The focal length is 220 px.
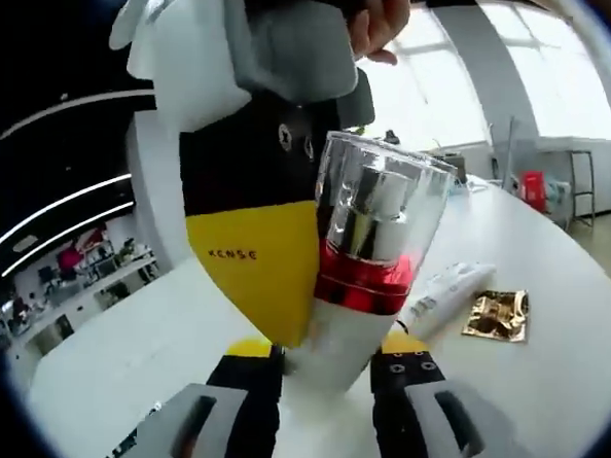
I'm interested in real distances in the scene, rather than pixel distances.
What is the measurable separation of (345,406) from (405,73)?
2.454 metres

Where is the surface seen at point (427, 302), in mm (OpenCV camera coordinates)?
(108, 65, 166)

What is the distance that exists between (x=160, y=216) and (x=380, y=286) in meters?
2.677

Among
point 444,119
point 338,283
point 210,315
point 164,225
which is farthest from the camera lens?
point 164,225

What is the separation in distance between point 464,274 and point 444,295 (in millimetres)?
51

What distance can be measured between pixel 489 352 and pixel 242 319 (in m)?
0.298

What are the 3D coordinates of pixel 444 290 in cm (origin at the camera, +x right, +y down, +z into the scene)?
(13.5, 6.0, 17.5)

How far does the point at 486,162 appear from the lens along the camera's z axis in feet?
4.943

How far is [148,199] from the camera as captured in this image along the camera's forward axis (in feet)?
6.691

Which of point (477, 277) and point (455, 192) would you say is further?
point (455, 192)

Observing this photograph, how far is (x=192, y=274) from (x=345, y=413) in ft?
2.143

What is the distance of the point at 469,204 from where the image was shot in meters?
0.449

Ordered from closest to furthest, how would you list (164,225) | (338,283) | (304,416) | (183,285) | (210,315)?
1. (338,283)
2. (304,416)
3. (210,315)
4. (183,285)
5. (164,225)

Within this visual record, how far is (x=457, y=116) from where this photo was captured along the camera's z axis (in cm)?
153.4

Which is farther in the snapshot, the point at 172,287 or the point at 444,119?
the point at 444,119

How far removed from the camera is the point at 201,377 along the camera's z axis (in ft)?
0.582

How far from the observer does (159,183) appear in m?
2.133

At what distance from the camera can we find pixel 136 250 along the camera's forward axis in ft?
11.718

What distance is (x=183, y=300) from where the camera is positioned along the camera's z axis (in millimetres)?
424

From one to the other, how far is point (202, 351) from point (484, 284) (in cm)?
35.0

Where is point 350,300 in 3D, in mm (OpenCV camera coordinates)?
(15, 24, 71)

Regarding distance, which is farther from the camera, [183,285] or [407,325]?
[183,285]

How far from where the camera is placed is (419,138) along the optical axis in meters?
1.801
